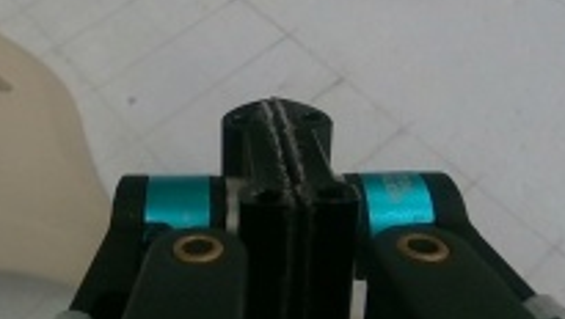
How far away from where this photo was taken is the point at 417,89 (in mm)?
147

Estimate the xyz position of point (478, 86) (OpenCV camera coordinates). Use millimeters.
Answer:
(46, -18, 148)

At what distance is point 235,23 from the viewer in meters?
0.158

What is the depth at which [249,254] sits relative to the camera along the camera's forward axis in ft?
0.249

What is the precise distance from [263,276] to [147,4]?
4.31 inches

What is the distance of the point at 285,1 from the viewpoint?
16.2 centimetres

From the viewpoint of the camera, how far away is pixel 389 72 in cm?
14.9

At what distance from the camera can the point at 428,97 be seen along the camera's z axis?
146mm

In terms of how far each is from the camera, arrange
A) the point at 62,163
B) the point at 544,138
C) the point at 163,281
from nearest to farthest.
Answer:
the point at 163,281, the point at 62,163, the point at 544,138

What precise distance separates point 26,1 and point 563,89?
14.2 cm

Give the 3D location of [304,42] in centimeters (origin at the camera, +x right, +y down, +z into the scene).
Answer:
(0.5, -3.0, 15.5)

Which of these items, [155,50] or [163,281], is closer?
[163,281]

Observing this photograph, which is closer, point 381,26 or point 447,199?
point 447,199

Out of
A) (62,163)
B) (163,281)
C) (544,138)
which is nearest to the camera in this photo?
(163,281)

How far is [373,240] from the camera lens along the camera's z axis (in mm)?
71

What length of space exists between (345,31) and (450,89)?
0.098ft

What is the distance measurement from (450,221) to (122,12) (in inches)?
4.54

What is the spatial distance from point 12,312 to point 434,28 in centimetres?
12.0

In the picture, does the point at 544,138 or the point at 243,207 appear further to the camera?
the point at 544,138

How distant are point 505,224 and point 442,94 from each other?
34 mm

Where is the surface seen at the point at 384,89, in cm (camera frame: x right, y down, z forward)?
(2.4, -1.7, 14.7)

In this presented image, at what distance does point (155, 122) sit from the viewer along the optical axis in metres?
0.141

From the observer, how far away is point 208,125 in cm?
14.1
